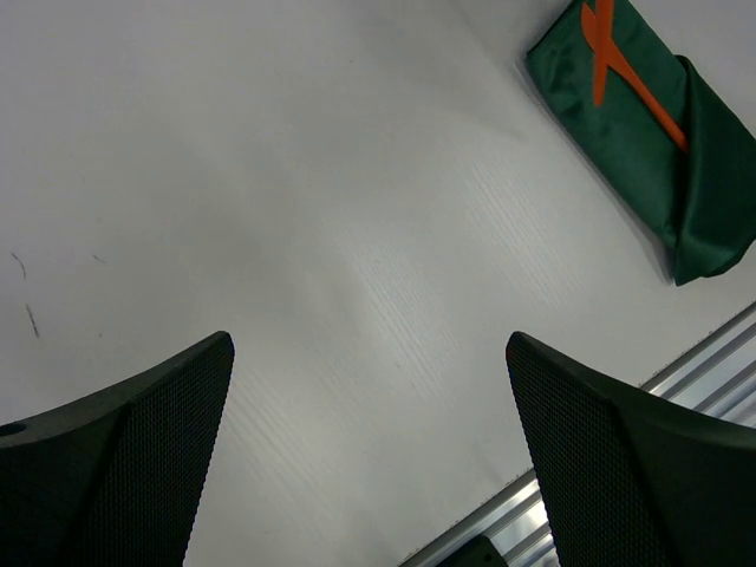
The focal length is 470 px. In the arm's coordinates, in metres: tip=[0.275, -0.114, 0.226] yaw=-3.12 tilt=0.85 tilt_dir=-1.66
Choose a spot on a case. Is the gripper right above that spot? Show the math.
Case: at (644, 142)
Where the gripper would land: (339, 299)
Error right in the image ≈ 0.248 m
Error up in the image ≈ 0.126 m
Image right, in the arm's axes = (cos(yaw), sin(yaw)) = (cos(-3.12), sin(-3.12)) = (-1.000, -0.022)
Image up, in the arm's axes = (-sin(yaw), cos(yaw)) = (0.022, -1.000)
Move = error right * image right + error up * image up = 0.248 * (-1.000, -0.022) + 0.126 * (0.022, -1.000) = (-0.245, -0.131) m
Target = tip + move = (0.275, -0.114) + (-0.245, -0.131) = (0.030, -0.245) m
Length of the move = sqrt((-0.245)^2 + (-0.131)^2) = 0.278 m
Lined up (within 0.02 m)? 0.278 >= 0.02, so no
